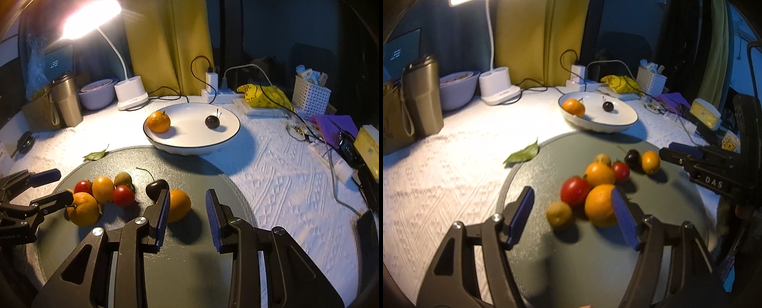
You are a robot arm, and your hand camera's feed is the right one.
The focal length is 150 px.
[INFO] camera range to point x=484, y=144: 209 millimetres
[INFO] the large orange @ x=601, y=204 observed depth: 121 millimetres
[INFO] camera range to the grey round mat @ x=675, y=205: 163 millimetres
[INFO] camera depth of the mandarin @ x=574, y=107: 261 millimetres
